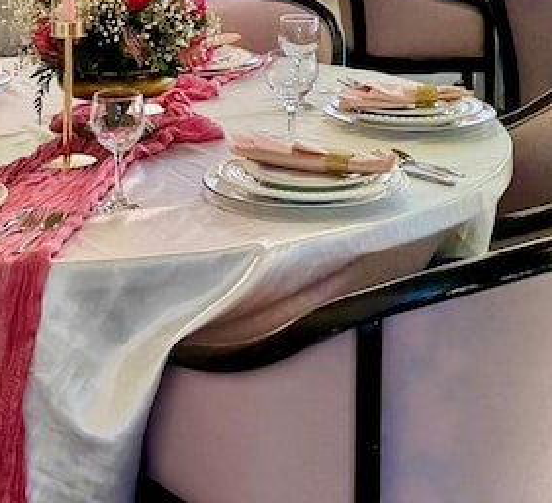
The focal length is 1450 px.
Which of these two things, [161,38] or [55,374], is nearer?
[55,374]

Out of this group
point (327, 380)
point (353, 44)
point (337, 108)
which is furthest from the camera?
point (353, 44)

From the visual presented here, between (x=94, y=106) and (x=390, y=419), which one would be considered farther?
(x=94, y=106)

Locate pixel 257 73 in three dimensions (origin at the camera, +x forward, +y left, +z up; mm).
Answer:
(3096, 40, 382)

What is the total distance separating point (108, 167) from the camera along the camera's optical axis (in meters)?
2.28

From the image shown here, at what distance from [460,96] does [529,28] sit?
4.80 feet

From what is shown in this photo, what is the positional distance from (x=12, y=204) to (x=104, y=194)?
0.45 ft

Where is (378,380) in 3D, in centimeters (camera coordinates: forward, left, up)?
(173, -12, -15)

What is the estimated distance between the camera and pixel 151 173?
2.34 m

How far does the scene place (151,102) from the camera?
2693 millimetres

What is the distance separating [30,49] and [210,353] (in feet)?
2.75

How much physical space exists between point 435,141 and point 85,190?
0.67 metres

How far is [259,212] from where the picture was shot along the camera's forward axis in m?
2.13

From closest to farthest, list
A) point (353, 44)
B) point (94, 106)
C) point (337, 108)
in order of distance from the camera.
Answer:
point (94, 106) < point (337, 108) < point (353, 44)

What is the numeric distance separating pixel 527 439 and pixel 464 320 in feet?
0.76

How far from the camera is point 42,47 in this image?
2416mm

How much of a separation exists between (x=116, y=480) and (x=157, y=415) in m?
0.11

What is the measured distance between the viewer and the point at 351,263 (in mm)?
2102

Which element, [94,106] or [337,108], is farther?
[337,108]

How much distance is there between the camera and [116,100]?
2.11 m

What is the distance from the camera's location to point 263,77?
3067 mm

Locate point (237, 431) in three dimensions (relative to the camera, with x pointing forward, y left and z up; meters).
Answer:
(1.92, 0.05, -0.23)

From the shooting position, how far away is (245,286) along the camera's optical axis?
199cm
